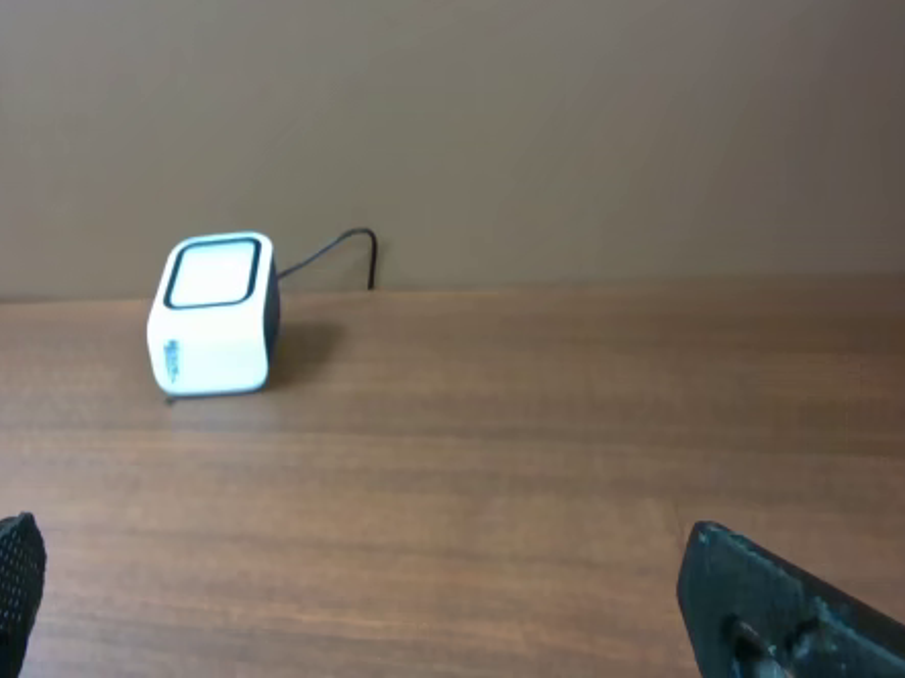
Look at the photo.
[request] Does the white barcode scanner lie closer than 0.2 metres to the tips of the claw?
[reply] no
